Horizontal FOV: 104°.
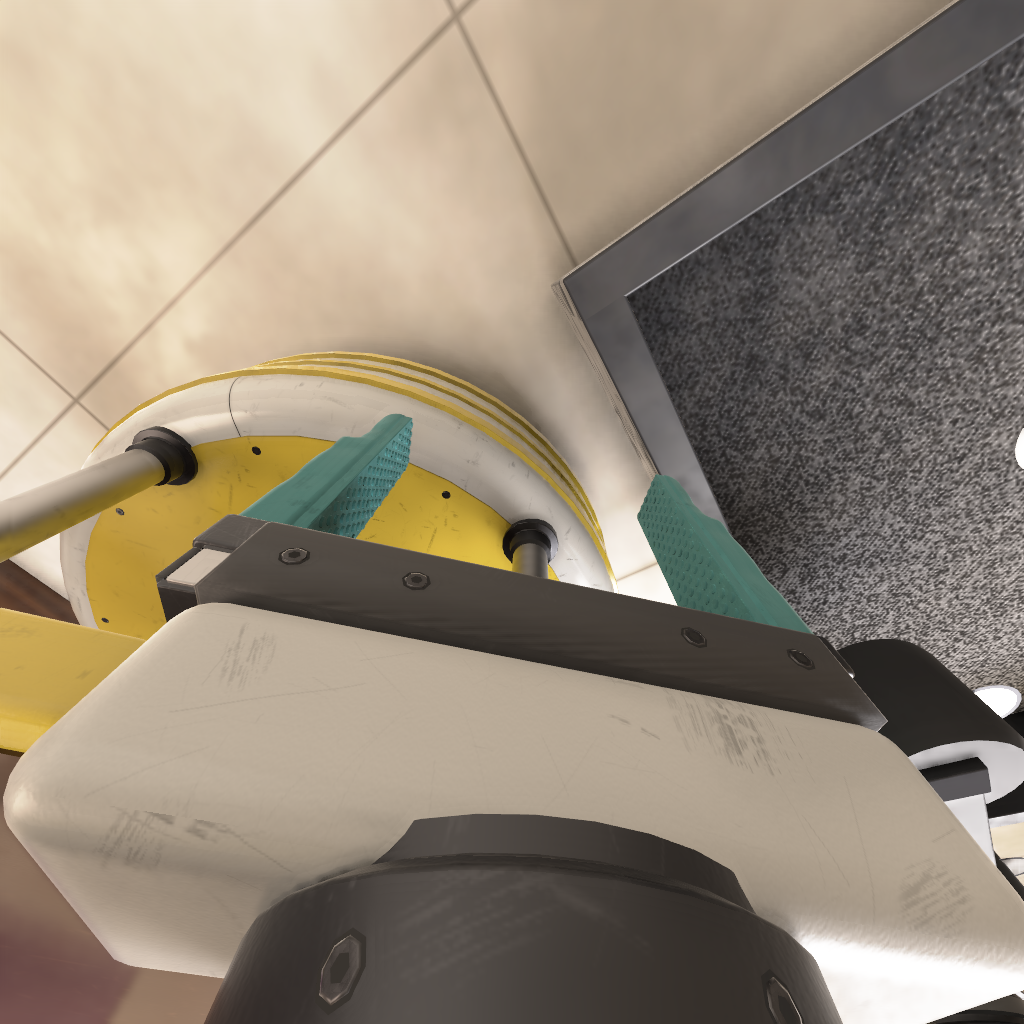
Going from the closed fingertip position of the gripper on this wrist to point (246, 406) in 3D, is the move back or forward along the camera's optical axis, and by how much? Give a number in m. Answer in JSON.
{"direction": "forward", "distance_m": 0.116}

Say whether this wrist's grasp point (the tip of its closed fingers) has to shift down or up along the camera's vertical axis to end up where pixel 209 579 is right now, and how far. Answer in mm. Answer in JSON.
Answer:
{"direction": "down", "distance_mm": 29}

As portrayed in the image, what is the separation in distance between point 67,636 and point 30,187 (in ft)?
1.984

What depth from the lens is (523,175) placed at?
0.382 metres

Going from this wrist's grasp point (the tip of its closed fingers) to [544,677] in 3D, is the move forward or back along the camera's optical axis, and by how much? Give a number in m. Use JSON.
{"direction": "back", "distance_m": 0.128}

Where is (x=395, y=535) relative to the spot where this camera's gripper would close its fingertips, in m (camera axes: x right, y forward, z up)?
(-0.109, 0.161, -0.040)

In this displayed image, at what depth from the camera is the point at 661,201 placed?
15.19 inches

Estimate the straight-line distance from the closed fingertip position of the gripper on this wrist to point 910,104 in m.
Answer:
0.251

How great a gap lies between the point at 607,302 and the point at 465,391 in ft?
0.623

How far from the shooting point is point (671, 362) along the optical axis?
1.119ft

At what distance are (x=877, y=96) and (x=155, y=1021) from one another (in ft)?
1.901

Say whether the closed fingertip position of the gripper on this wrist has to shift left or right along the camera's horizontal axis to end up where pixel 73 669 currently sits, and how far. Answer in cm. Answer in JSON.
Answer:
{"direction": "left", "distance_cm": 10.9}

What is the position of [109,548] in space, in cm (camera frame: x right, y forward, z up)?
(-36.8, 36.6, -3.3)

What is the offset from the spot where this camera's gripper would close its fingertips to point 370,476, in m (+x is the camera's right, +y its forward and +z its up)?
(-0.055, -0.052, -0.008)

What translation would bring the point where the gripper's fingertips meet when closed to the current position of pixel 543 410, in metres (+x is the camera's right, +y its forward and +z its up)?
(0.030, 0.303, 0.104)

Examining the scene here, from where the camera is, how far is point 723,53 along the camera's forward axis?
0.337m

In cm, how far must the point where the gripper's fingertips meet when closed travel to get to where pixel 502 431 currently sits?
18.4

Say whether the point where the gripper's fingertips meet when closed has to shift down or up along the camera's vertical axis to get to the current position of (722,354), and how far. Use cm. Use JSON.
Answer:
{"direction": "up", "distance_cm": 11.3}

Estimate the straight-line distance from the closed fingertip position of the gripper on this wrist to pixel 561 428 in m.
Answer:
0.328

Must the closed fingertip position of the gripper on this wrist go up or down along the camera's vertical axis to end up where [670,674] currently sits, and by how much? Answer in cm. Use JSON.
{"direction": "down", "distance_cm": 4.5}
